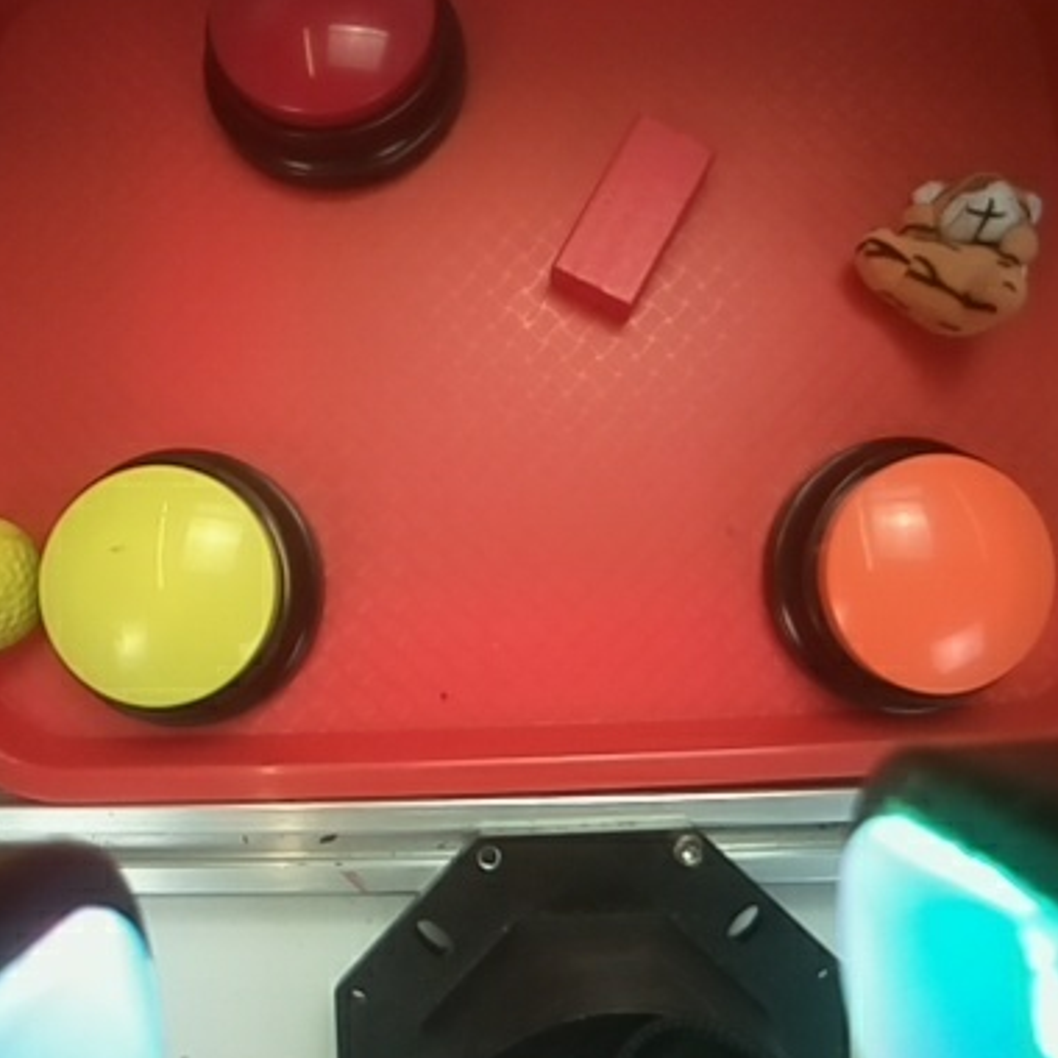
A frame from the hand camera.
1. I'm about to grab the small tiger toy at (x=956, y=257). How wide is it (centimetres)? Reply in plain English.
The estimated width of the small tiger toy at (x=956, y=257) is 5.2 centimetres.
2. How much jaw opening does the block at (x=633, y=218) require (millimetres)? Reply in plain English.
The block at (x=633, y=218) is approximately 27 millimetres in width.
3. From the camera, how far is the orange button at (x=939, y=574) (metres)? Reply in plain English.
In this image, the depth of the orange button at (x=939, y=574) is roughly 0.256 metres.
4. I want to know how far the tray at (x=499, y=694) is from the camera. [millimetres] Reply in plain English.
Relative to the camera, the tray at (x=499, y=694) sits at a depth of 286 millimetres.
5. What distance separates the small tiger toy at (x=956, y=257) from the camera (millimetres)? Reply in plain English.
The small tiger toy at (x=956, y=257) sits 270 millimetres from the camera.
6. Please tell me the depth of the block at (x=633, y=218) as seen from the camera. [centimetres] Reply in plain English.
The block at (x=633, y=218) appears at a camera distance of 28.1 centimetres.
